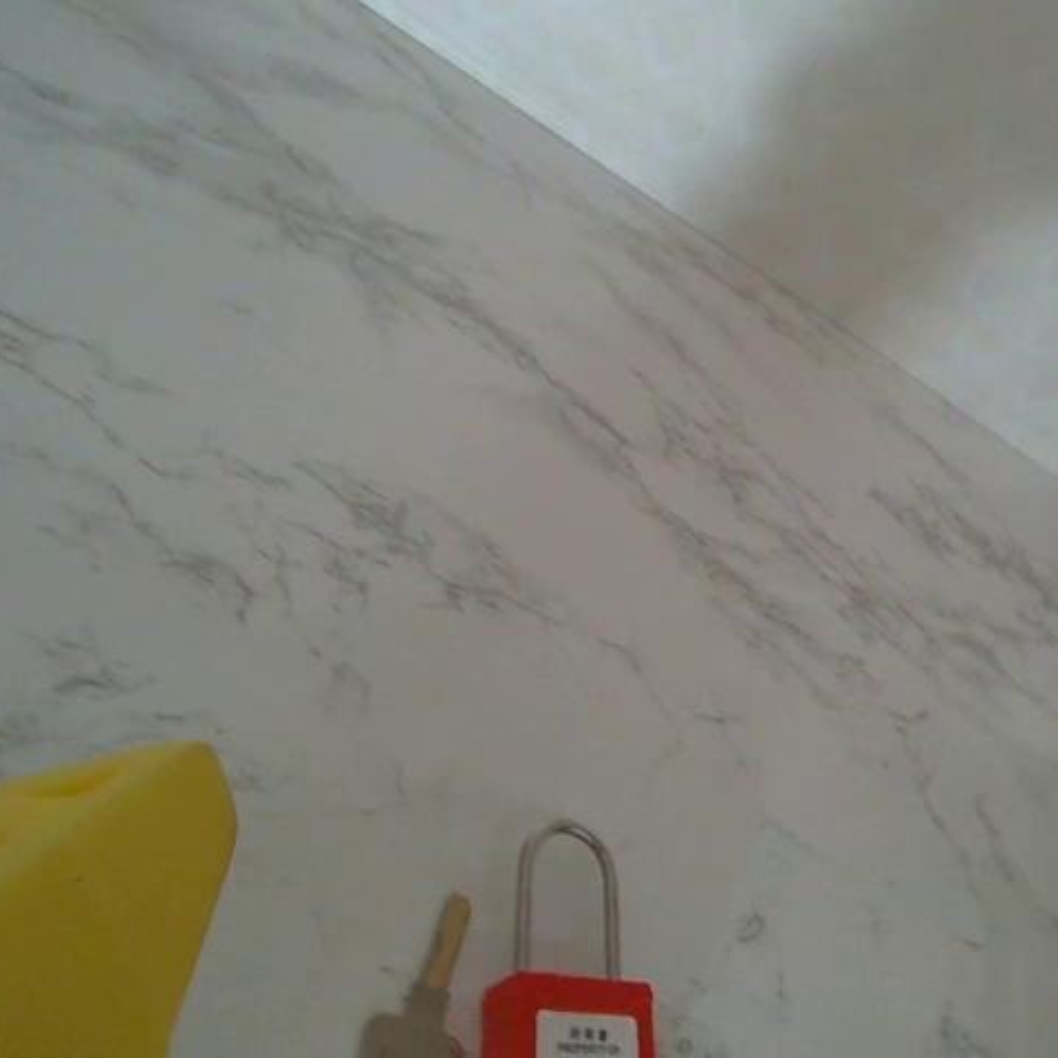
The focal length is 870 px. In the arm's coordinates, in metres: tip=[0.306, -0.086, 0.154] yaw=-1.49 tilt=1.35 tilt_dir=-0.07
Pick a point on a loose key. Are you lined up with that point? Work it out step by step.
Loose key: at (422, 997)
Spot straight below the gripper: below the image
Error right in the image ≈ 0.029 m
Error up in the image ≈ 0.017 m
Image right, in the arm's axes = (cos(yaw), sin(yaw)) = (cos(-1.49), sin(-1.49)) = (0.081, -0.997)
Image up, in the arm's axes = (-sin(yaw), cos(yaw)) = (0.997, 0.081)
Move = error right × image right + error up × image up = 0.029 × (0.081, -0.997) + 0.017 × (0.997, 0.081) = (0.019, -0.028) m
New position = tip + move = (0.306, -0.086) + (0.019, -0.028) = (0.325, -0.114) m
Length of the move = √(0.019² + (-0.028)²) = 0.034 m
Lined up (within 0.02 m)? 0.034 ≥ 0.02, so no
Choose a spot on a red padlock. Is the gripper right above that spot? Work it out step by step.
Red padlock: at (569, 1019)
Spot straight below the gripper: below the image
Error right in the image ≈ 0.058 m
Error up in the image ≈ 0.013 m
Image right, in the arm's axes = (cos(yaw), sin(yaw)) = (cos(-1.49), sin(-1.49)) = (0.081, -0.997)
Image up, in the arm's axes = (-sin(yaw), cos(yaw)) = (0.997, 0.081)
Move = error right × image right + error up × image up = 0.058 × (0.081, -0.997) + 0.013 × (0.997, 0.081) = (0.018, -0.057) m
New position = tip + move = (0.306, -0.086) + (0.018, -0.057) = (0.324, -0.143) m
Length of the move = √(0.018² + (-0.057)²) = 0.060 m
Lined up (within 0.02 m)? 0.060 ≥ 0.02, so no
